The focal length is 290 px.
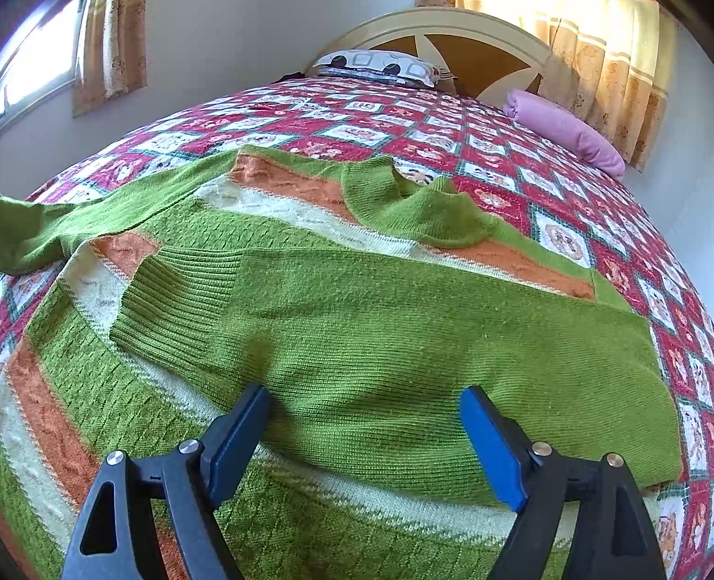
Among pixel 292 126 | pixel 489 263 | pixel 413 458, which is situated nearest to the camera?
pixel 413 458

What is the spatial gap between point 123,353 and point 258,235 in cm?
10.3

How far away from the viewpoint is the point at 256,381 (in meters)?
0.105

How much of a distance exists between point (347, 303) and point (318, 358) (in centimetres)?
2.9

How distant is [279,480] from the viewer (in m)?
0.082

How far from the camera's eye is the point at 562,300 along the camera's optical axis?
144 mm

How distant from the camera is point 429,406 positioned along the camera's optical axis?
0.329 ft

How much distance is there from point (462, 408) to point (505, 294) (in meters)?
0.074

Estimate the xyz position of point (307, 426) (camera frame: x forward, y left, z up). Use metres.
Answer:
(0.096, 0.019, -0.050)

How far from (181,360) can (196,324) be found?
19mm

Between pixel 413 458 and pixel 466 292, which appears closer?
pixel 413 458

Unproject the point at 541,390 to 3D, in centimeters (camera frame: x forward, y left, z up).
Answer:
(10.2, -8.3, -4.3)

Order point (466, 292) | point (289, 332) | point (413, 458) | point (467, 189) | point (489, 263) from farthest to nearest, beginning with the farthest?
point (467, 189) → point (489, 263) → point (466, 292) → point (289, 332) → point (413, 458)

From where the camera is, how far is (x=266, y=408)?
9.5 centimetres

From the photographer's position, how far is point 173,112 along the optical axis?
42.20 inches

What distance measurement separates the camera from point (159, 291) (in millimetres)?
124

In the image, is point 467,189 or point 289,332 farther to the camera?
point 467,189

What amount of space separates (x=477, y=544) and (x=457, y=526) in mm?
12

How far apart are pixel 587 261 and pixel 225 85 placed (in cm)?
194.5

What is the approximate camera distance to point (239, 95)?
0.666 m

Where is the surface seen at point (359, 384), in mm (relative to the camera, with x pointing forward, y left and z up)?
(101, -1, -34)

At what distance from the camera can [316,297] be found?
12.8 centimetres

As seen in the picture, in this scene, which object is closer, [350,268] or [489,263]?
[350,268]
